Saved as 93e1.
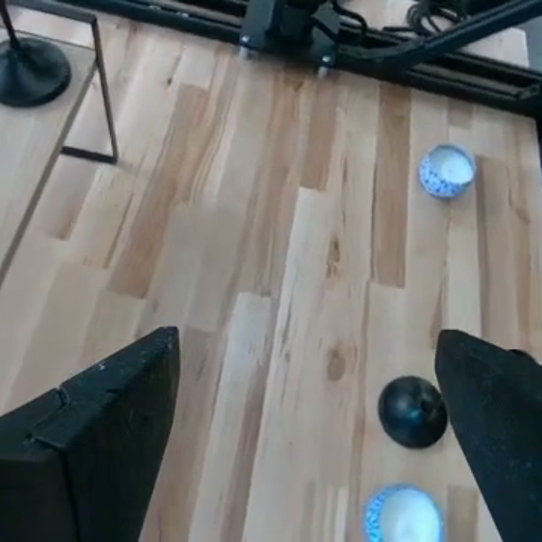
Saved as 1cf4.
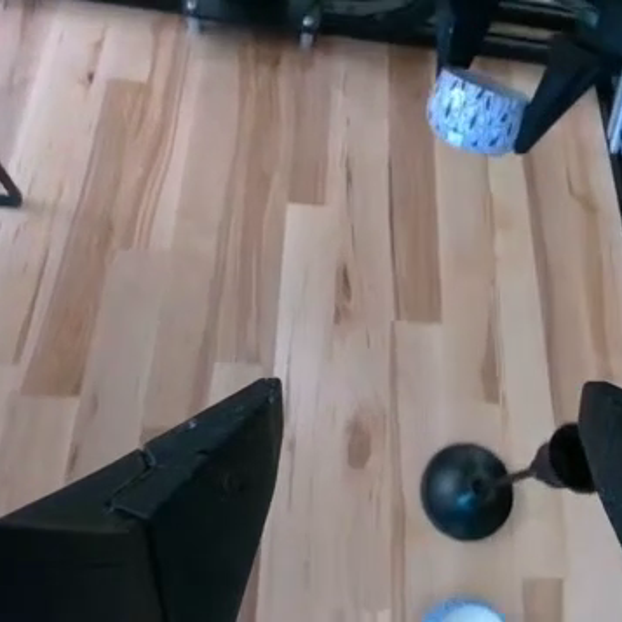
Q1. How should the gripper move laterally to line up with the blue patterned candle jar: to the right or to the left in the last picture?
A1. Right.

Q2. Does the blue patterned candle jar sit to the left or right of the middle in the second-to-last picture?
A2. Right.

